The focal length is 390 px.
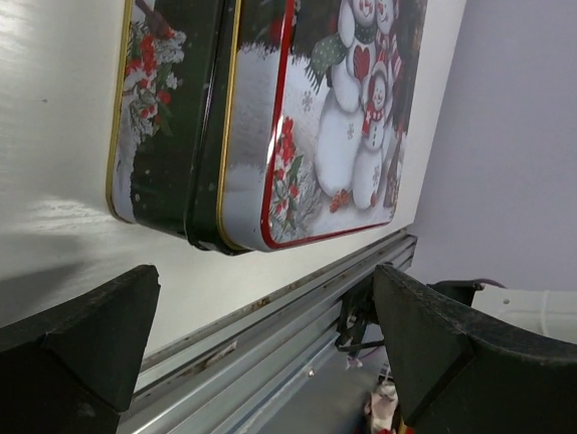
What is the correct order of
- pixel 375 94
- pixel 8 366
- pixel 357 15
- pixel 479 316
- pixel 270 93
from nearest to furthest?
1. pixel 8 366
2. pixel 479 316
3. pixel 270 93
4. pixel 357 15
5. pixel 375 94

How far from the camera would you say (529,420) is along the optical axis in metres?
0.060

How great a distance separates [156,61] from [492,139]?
0.729 m

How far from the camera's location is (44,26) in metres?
0.113

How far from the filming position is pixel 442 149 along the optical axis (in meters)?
0.764

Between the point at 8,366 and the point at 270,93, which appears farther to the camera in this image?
the point at 270,93

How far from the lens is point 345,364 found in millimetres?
537

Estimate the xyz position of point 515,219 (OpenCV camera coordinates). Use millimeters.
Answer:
(414, 4, 723)

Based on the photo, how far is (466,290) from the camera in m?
0.479

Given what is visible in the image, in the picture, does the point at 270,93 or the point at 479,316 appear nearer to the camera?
the point at 479,316

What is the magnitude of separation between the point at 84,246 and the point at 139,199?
0.086ft

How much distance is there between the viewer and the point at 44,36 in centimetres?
11.4

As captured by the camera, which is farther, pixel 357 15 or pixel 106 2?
pixel 357 15

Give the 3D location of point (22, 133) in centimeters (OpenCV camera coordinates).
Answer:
(-7.9, -2.5, 11.4)

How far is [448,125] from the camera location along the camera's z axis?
75.5cm

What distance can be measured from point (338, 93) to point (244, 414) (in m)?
0.255

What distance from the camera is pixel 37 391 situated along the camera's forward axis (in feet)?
0.242

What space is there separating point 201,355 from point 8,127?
0.535ft

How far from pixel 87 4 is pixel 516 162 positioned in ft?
2.479

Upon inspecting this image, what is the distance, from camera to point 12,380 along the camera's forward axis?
6.7 cm

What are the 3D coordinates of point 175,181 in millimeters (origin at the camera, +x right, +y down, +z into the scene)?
(-38, -12, 132)

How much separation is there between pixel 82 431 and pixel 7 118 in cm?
8.7

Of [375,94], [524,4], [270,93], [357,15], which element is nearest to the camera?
[270,93]
